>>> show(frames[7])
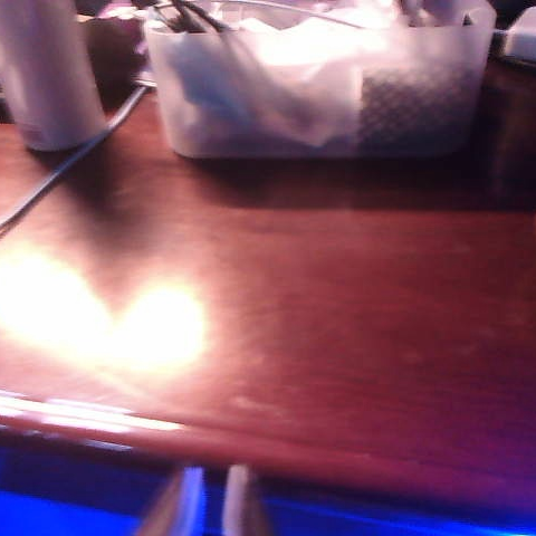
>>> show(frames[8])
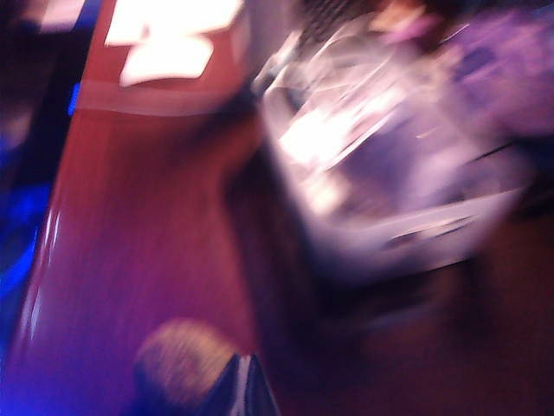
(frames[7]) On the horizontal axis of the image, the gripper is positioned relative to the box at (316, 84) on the left.
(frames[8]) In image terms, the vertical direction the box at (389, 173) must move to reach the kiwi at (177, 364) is down.
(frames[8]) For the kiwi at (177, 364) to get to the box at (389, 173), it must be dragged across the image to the right.
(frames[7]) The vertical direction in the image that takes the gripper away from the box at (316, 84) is down.
